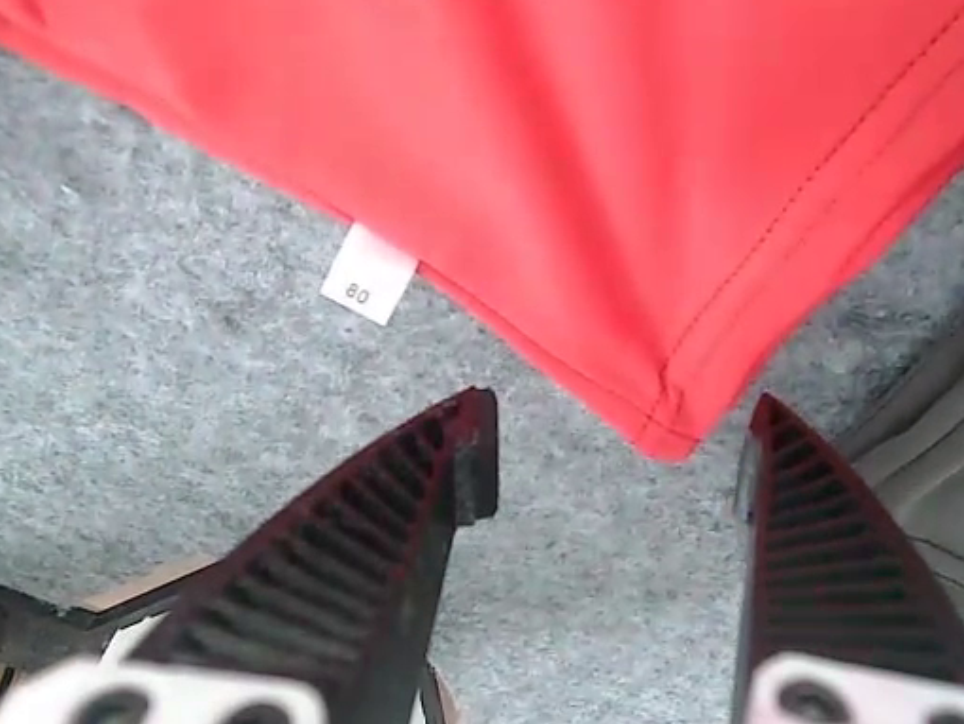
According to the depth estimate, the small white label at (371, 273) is 8 inches from the camera.
